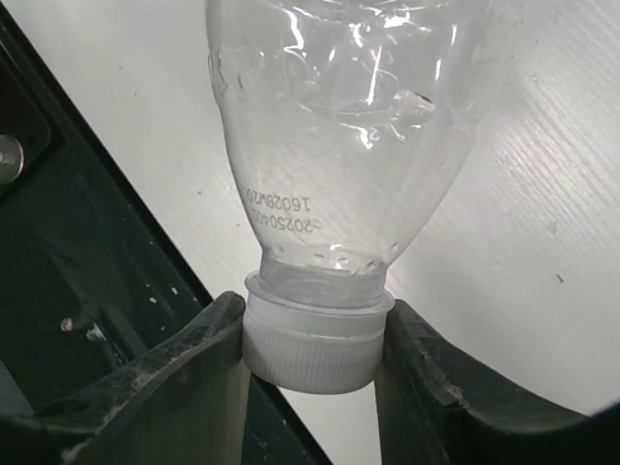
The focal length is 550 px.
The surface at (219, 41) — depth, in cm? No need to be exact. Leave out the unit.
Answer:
11
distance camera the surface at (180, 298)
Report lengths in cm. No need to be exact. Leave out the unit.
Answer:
30
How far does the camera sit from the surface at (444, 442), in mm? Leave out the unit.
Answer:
63
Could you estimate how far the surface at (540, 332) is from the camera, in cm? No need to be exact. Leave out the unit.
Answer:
25
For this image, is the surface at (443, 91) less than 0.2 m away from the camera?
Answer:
Yes.
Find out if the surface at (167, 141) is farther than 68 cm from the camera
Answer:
No.
